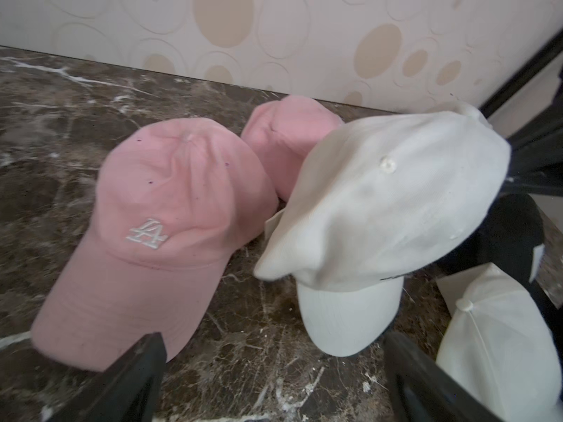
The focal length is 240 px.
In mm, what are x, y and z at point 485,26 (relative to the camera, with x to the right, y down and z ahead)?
(450, -383, 539)

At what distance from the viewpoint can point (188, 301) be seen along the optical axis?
0.700 feet

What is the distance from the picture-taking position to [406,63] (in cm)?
56.8

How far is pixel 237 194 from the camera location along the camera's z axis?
0.25 m

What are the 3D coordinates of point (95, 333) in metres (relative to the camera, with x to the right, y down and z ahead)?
(-0.139, 0.085, 0.170)

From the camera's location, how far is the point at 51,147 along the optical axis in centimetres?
27.9

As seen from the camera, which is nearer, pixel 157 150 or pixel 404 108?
pixel 157 150

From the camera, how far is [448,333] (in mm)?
242

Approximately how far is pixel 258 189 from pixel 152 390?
0.21m

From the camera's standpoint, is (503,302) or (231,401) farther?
(503,302)

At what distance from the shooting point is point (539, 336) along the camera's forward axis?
229 mm

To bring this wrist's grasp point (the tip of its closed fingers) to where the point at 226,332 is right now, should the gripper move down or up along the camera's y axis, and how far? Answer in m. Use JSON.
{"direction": "down", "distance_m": 0.064}

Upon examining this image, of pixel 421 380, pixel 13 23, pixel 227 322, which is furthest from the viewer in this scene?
pixel 13 23

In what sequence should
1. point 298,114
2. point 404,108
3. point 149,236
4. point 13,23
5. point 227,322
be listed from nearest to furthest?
1. point 149,236
2. point 227,322
3. point 298,114
4. point 13,23
5. point 404,108

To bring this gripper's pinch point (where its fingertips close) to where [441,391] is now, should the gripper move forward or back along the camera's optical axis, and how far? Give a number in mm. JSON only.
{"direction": "back", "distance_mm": 29}

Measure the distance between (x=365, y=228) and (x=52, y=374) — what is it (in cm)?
26.1

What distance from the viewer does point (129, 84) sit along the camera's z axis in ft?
1.24

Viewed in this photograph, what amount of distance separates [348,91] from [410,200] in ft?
1.81

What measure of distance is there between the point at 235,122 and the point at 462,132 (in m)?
0.34

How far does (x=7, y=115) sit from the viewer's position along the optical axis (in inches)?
11.15

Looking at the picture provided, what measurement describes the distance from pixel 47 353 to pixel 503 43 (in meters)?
0.93

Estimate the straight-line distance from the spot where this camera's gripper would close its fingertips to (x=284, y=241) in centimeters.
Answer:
5.2

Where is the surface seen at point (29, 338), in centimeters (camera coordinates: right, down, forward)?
(-21.0, 10.0, 18.8)

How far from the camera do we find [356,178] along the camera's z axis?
0.12 meters

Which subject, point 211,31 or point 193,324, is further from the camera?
point 211,31

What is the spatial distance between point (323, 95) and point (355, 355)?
0.52m

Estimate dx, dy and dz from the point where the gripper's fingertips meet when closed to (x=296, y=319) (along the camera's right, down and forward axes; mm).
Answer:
(20, 62, 169)
